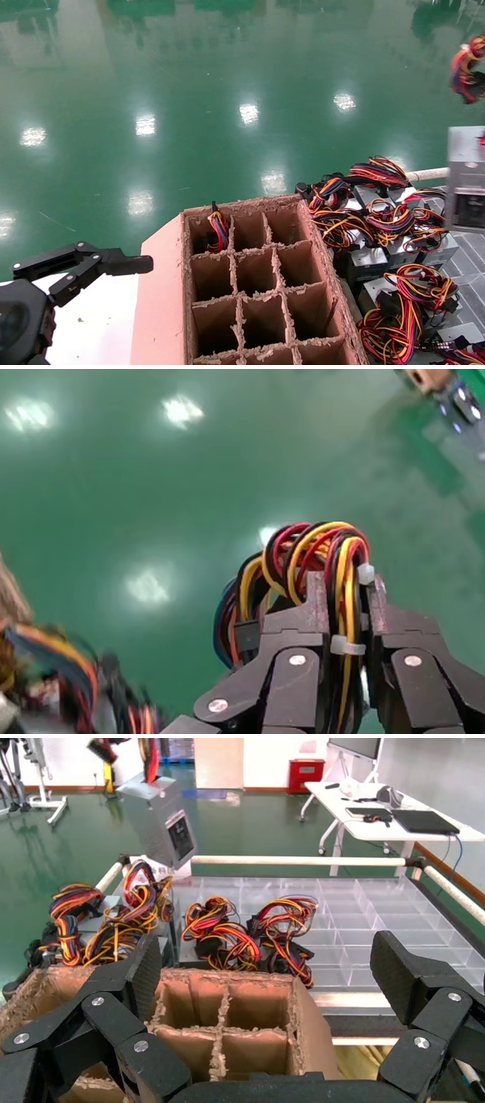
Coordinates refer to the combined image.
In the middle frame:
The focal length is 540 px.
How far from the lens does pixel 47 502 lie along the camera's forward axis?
96.8cm

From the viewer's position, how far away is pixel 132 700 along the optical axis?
54.6cm

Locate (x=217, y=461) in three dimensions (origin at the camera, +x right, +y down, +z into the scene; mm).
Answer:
(-57, -218, 1360)

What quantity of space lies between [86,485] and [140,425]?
26.2cm

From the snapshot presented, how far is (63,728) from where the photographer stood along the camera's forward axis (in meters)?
0.50

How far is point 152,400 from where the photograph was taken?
133.4 cm

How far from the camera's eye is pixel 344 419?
2084 millimetres

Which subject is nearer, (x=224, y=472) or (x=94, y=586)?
(x=94, y=586)

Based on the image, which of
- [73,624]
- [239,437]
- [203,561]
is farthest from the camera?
[239,437]

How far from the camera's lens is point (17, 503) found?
3.053ft

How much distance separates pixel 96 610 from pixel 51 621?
82 millimetres

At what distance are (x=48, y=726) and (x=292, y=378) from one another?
1698 mm

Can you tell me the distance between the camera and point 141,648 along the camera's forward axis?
2.996 feet

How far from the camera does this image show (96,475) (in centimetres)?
107.6

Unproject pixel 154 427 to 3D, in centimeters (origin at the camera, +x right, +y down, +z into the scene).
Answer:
(-19.5, -27.7, 127.6)

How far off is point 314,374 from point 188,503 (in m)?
1.16
